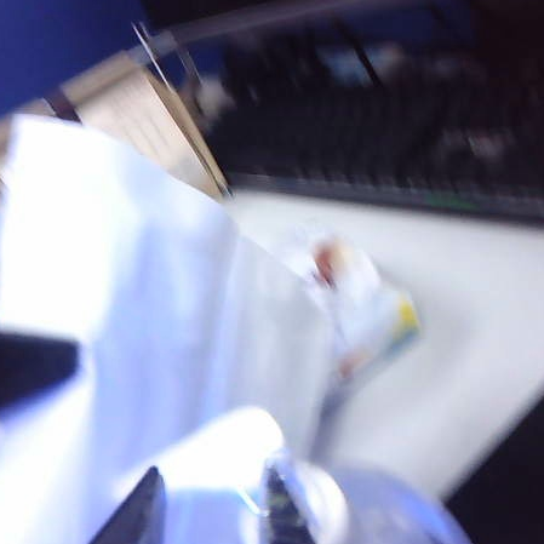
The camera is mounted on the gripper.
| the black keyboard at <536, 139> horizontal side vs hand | right |
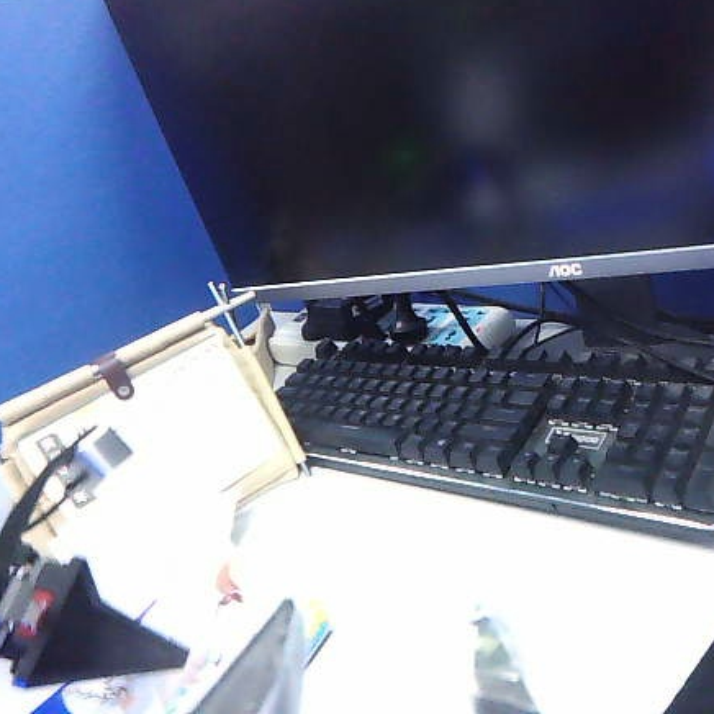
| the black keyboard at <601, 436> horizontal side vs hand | right |
